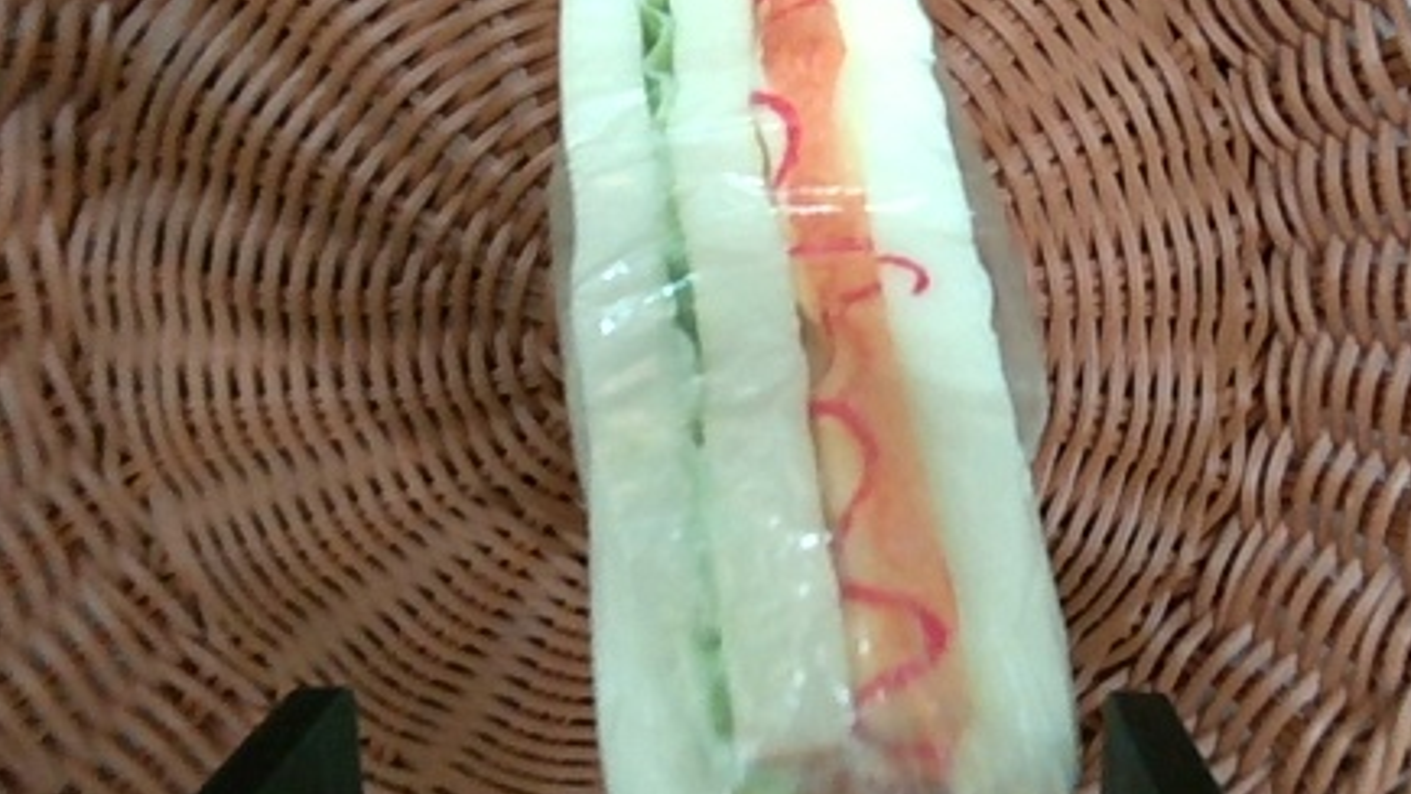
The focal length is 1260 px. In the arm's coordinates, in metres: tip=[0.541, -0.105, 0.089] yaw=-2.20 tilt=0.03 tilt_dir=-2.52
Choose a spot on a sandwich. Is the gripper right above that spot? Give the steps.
Sandwich: at (788, 353)
Spot straight below the gripper: (741, 710)
Error right in the image ≈ 0.007 m
Error up in the image ≈ 0.050 m
Image right, in the arm's axes = (cos(yaw), sin(yaw)) = (cos(-2.20), sin(-2.20)) = (-0.589, -0.808)
Image up, in the arm's axes = (-sin(yaw), cos(yaw)) = (0.808, -0.589)
Move = error right × image right + error up × image up = 0.007 × (-0.589, -0.808) + 0.050 × (0.808, -0.589) = (0.036, -0.035) m
Target = tip + move = (0.541, -0.105) + (0.036, -0.035) = (0.577, -0.140) m
Distance to move = √(0.036² + (-0.035)²) = 0.050 m
Lined up (within 0.02 m)? 0.050 ≥ 0.02, so no
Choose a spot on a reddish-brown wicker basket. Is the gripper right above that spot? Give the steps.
Reddish-brown wicker basket: at (177, 92)
Spot straight below the gripper: (741, 710)
Error right in the image ≈ -0.100 m
Error up in the image ≈ 0.079 m
Image right, in the arm's axes = (cos(yaw), sin(yaw)) = (cos(-2.20), sin(-2.20)) = (-0.589, -0.808)
Image up, in the arm's axes = (-sin(yaw), cos(yaw)) = (0.808, -0.589)
Move = error right × image right + error up × image up = -0.100 × (-0.589, -0.808) + 0.079 × (0.808, -0.589) = (0.123, 0.034) m
Target = tip + move = (0.541, -0.105) + (0.123, 0.034) = (0.664, -0.071) m
Distance to move = √(0.123² + 0.034²) = 0.128 m
Lined up (within 0.02 m)? 0.128 ≥ 0.02, so no
